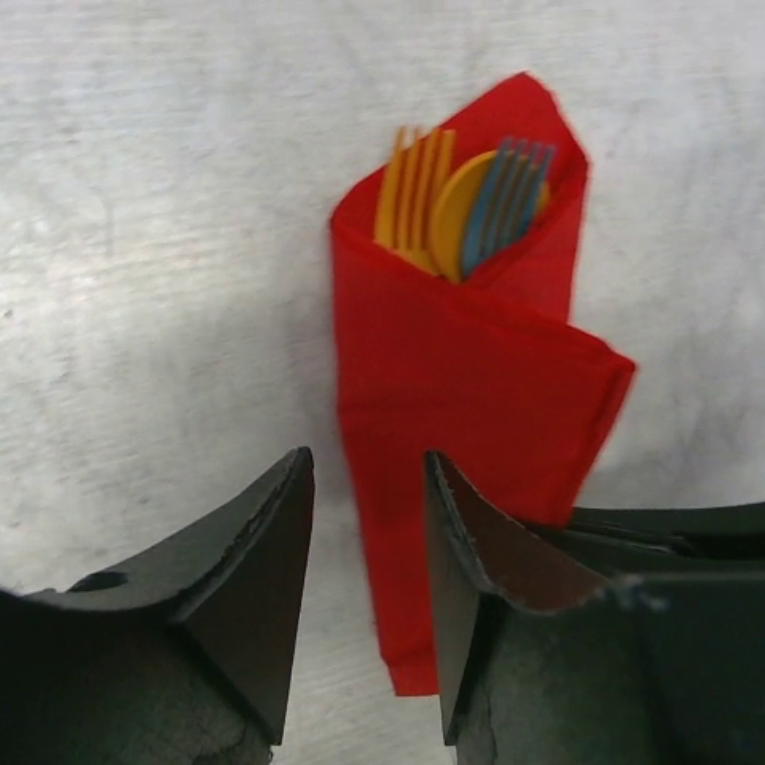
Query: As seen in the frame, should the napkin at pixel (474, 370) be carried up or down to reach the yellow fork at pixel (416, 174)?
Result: Up
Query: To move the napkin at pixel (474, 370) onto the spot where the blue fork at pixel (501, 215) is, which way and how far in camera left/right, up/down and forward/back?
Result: 0.5 inches to the right, 2.0 inches up and 1.0 inches forward
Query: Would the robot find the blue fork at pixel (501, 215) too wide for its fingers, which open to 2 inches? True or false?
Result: False
